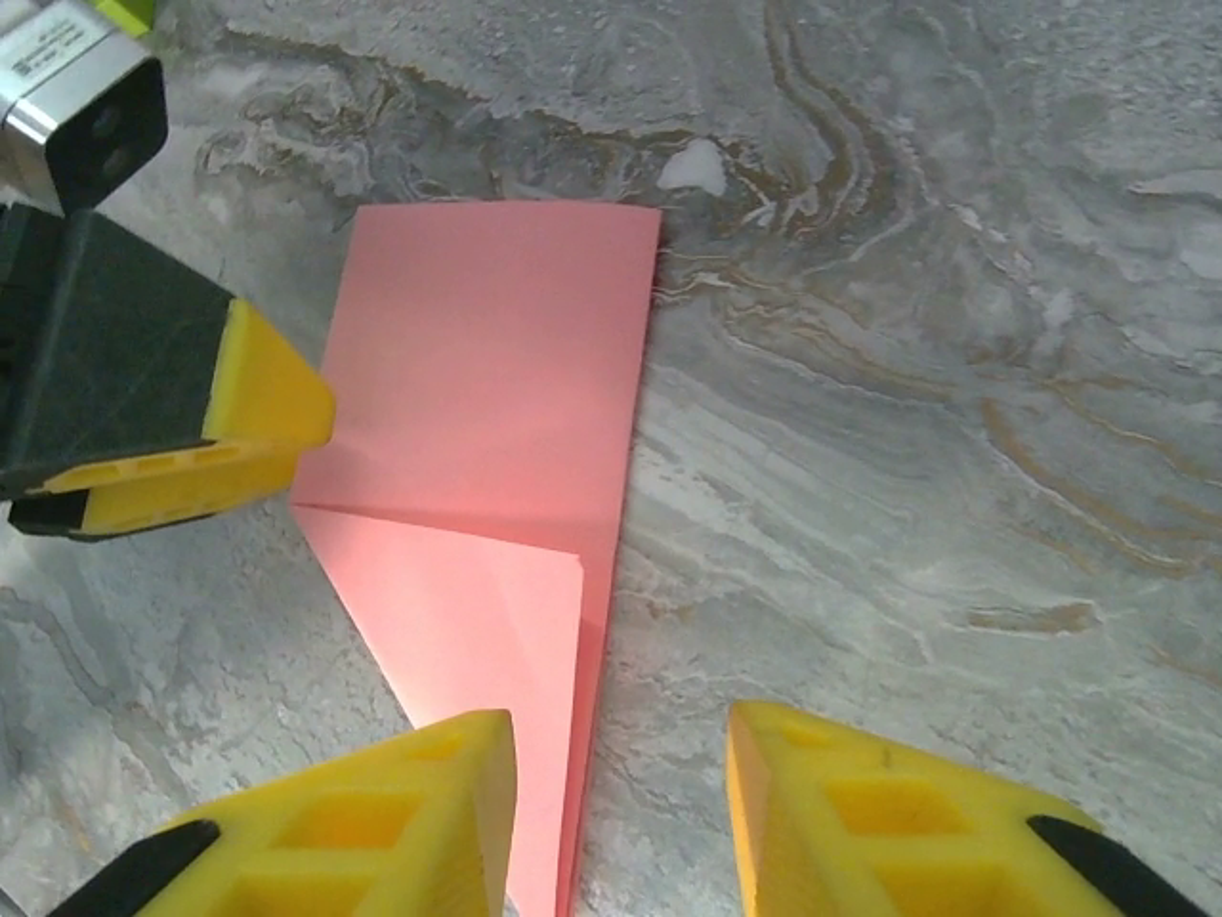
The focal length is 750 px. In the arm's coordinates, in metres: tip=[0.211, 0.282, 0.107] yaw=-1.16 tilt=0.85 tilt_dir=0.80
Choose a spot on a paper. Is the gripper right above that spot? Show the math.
Paper: at (461, 505)
Going straight down, the gripper lands at: (776, 724)
Error right in the picture ≈ -0.081 m
Error up in the picture ≈ 0.058 m
Picture right, in the arm's axes = (cos(yaw), sin(yaw)) = (cos(-1.16), sin(-1.16)) = (0.399, -0.917)
Picture up, in the arm's axes = (-sin(yaw), cos(yaw)) = (0.917, 0.399)
Move = error right * picture right + error up * picture up = -0.081 * (0.399, -0.917) + 0.058 * (0.917, 0.399) = (0.021, 0.097) m
New position = tip + move = (0.211, 0.282) + (0.021, 0.097) = (0.232, 0.379) m
Length of the move = sqrt(0.021^2 + 0.097^2) = 0.099 m
Lined up (within 0.02 m)? 0.099 >= 0.02, so no
